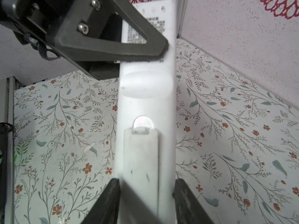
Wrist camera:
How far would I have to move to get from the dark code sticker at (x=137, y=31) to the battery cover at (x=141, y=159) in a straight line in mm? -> Somewhere around 94 millimeters.
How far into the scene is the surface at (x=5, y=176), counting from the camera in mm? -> Depth: 269 millimeters.
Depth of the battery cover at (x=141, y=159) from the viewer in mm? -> The battery cover at (x=141, y=159) sits about 94 millimeters away.
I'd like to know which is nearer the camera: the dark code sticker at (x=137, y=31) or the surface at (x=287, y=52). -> The closer one is the dark code sticker at (x=137, y=31).
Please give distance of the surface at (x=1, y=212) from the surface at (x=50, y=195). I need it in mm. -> Estimated: 79 millimeters.
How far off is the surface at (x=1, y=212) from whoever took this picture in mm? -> The depth is 240 millimeters.
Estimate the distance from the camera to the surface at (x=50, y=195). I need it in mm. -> It's roughly 257 millimeters from the lens.
